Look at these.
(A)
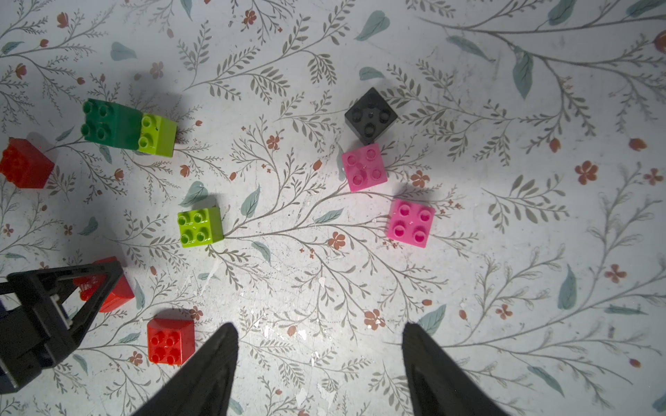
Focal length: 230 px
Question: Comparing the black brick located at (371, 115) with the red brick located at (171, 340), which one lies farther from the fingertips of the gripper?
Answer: red brick

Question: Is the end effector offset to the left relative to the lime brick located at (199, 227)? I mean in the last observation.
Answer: No

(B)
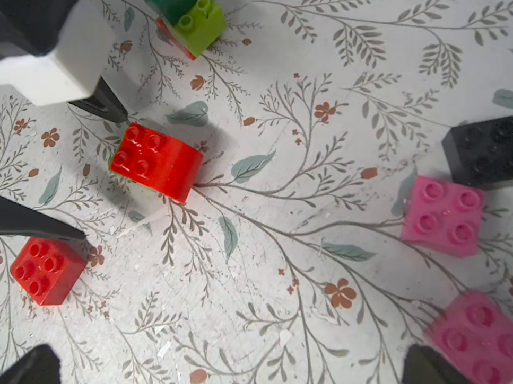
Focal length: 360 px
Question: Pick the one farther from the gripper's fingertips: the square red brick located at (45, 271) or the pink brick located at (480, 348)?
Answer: square red brick

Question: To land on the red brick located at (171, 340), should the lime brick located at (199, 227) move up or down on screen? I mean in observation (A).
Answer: down

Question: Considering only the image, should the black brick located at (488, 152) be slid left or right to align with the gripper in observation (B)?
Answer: left

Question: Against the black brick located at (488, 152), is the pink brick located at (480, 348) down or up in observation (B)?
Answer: down

